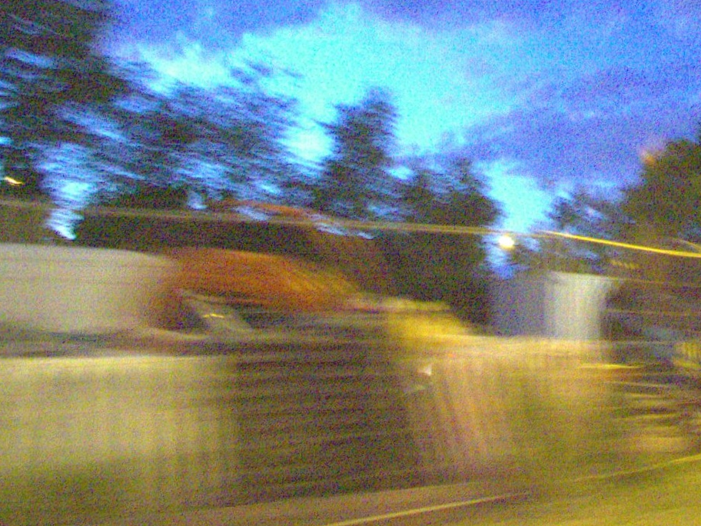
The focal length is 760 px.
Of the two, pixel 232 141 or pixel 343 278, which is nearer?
pixel 232 141

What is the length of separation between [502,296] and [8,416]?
1795 centimetres

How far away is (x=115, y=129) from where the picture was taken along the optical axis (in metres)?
16.4

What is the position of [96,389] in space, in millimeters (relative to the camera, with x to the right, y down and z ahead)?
(-1394, 688, 4519)

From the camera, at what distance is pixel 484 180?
21.8 meters

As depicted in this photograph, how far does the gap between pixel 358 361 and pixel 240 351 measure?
78 cm

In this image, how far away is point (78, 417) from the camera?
14.7ft

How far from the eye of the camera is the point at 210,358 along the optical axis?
4.76 meters

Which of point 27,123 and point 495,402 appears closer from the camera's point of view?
point 495,402

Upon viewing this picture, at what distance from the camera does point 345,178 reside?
66.2ft

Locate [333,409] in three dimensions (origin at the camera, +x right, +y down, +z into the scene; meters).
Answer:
(-0.11, 0.93, 5.09)

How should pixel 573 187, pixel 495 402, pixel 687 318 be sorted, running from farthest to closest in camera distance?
pixel 573 187
pixel 687 318
pixel 495 402

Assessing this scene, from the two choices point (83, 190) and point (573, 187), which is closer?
point (83, 190)

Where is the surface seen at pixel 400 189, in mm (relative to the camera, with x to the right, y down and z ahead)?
(1372, -1896, 20740)

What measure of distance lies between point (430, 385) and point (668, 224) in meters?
22.1

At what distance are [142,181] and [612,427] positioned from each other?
483 inches

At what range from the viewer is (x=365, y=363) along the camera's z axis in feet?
17.1

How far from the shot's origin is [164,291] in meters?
6.12

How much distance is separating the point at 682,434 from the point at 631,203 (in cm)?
1927

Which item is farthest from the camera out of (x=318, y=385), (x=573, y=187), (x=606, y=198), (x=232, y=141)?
(x=573, y=187)

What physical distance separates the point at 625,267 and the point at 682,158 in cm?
1876

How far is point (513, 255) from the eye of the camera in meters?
26.1

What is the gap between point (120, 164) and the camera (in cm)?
1642
